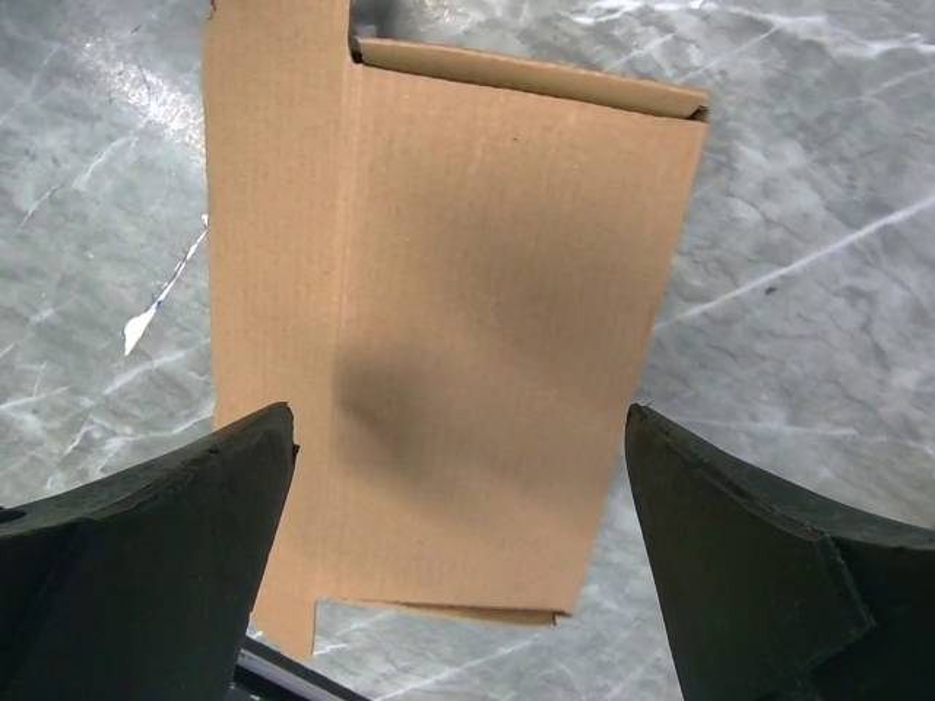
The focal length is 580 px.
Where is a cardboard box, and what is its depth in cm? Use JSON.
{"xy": [446, 225], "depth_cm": 15.1}
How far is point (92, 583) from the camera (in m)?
0.073
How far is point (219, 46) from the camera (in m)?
0.150
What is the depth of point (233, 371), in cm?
18.6
